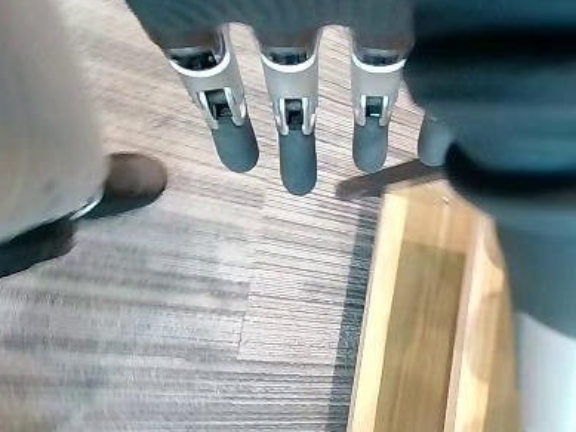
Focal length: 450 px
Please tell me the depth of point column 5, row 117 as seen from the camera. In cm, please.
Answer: Around 16.9 cm.
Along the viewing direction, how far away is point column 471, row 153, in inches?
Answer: I'd say 2.3 in.
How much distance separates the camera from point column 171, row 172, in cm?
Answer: I'd estimate 54.5 cm.
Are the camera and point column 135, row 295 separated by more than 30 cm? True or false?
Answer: True.
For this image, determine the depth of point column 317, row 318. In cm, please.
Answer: 59.5 cm from the camera.
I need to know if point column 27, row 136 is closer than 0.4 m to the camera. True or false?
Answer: True.
